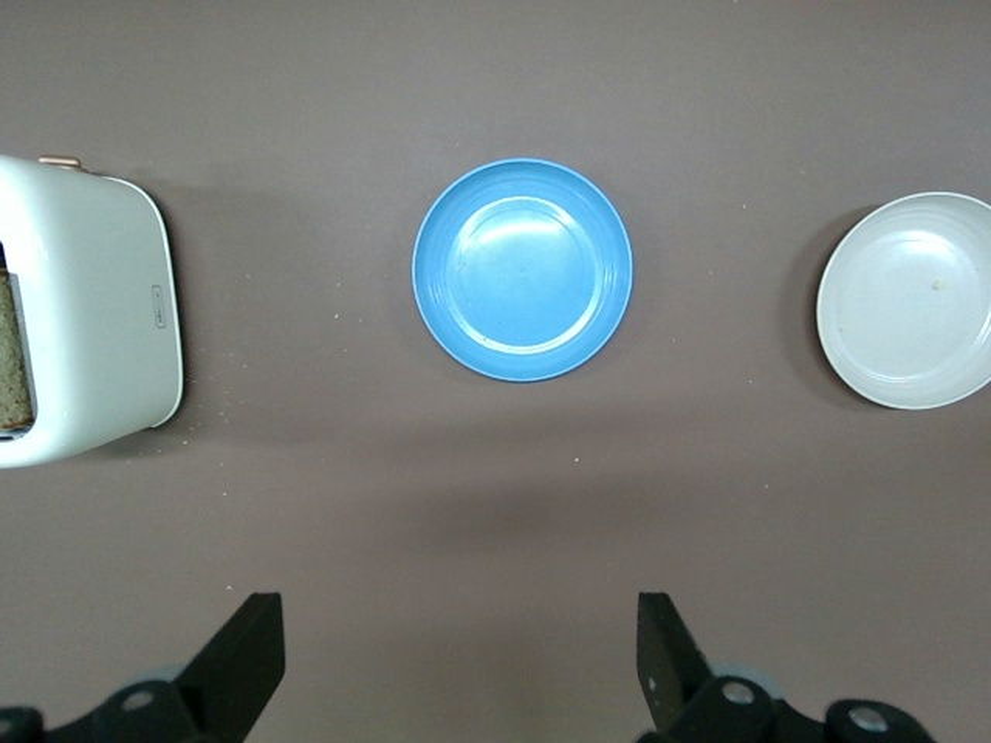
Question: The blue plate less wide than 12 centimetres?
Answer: no

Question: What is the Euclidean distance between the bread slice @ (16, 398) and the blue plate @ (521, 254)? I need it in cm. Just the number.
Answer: 40.7

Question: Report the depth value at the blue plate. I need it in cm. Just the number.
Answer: 55.6

